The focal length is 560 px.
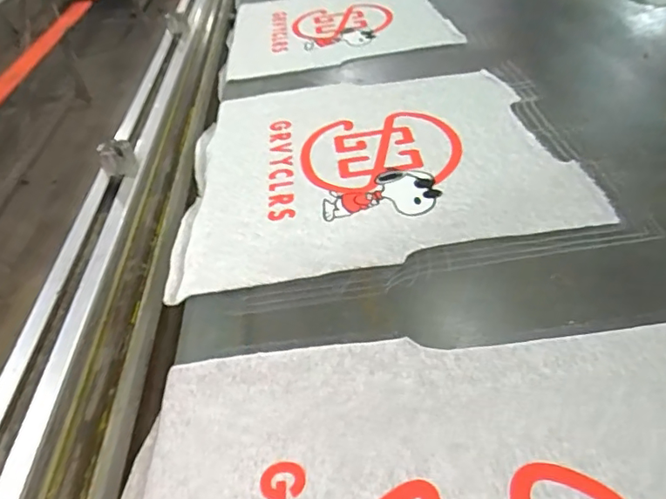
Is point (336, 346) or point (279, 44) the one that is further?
point (279, 44)

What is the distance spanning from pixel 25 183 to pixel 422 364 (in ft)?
6.707

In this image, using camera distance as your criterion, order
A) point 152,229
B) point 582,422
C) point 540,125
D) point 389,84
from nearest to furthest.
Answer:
point 582,422
point 152,229
point 540,125
point 389,84

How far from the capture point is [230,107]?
0.802 metres

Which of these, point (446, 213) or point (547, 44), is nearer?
point (446, 213)

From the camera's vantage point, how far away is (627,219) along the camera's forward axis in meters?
0.498

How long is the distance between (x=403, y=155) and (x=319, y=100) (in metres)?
0.186

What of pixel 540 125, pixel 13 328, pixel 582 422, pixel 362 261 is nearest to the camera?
pixel 582 422

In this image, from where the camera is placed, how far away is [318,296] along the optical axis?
0.484 metres

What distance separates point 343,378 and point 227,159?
1.182 feet

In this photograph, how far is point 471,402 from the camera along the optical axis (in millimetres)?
382

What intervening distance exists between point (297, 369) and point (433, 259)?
6.50 inches

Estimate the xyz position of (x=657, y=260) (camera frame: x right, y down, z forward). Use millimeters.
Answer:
(266, 9, 456)

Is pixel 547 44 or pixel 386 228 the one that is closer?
pixel 386 228

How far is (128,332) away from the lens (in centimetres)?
47.5

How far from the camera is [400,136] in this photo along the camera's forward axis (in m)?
0.671

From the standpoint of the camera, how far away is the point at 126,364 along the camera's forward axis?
453 mm

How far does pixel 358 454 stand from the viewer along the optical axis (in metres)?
0.362

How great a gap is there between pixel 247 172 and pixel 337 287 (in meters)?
0.225

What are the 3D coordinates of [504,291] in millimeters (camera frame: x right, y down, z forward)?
(142, 35, 460)

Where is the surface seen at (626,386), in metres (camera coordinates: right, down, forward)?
(0.198, 0.092, 0.376)

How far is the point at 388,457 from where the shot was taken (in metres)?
0.358

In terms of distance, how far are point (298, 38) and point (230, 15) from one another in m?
0.278
